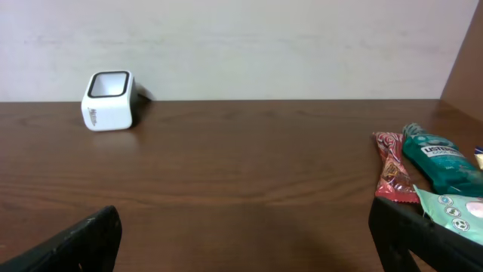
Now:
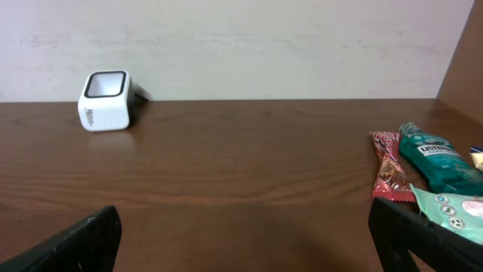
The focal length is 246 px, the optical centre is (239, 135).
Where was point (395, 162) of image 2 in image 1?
[398, 163]
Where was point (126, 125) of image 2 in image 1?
[129, 125]
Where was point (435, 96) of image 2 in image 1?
[438, 96]
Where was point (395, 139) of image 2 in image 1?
[399, 140]
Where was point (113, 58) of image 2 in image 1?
[116, 58]
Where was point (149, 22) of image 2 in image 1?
[152, 22]
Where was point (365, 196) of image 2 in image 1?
[368, 197]
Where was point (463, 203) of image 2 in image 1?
[468, 205]
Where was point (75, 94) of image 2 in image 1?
[78, 93]
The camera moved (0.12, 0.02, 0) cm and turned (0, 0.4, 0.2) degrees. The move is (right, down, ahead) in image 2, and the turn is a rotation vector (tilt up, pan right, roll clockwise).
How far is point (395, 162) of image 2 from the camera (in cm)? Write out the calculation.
Match in image 1: (398, 163)
Lens distortion: small
Without the rotation = (398, 163) rotated by (0, -0.4, -0.2) degrees = (396, 162)
Shift in x = 396 − 395 = 1 px, too small to triangulate
Depth by eye ≈ 36.1 cm
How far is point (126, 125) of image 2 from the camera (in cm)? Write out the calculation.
Match in image 1: (129, 125)
Lens distortion: small
Without the rotation = (129, 125) rotated by (0, -0.4, -0.2) degrees = (127, 125)
Shift in x = 127 − 126 = 1 px, too small to triangulate
Depth by eye ≈ 47.6 cm
